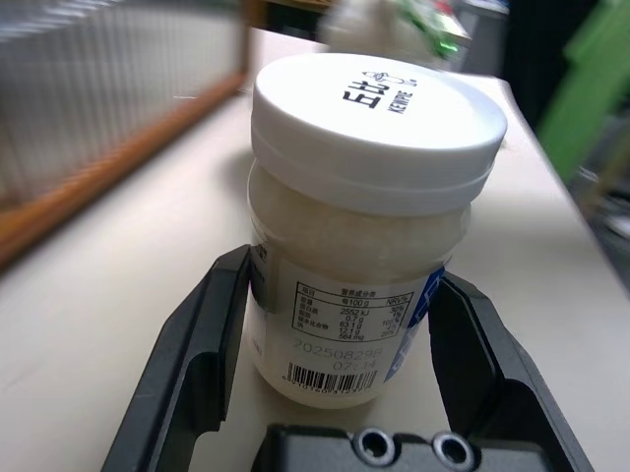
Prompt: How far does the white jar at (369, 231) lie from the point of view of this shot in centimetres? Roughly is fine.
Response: 8

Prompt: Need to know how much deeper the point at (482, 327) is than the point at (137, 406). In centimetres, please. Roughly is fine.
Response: 2

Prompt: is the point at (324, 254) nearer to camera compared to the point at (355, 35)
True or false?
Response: True.

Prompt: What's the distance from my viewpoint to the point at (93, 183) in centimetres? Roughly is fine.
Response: 21

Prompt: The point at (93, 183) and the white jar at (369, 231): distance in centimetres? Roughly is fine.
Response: 19

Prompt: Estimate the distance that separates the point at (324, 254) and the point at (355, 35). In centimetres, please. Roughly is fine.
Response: 16

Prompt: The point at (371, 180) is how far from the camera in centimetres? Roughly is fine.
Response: 7

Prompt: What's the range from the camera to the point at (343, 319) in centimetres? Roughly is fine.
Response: 9

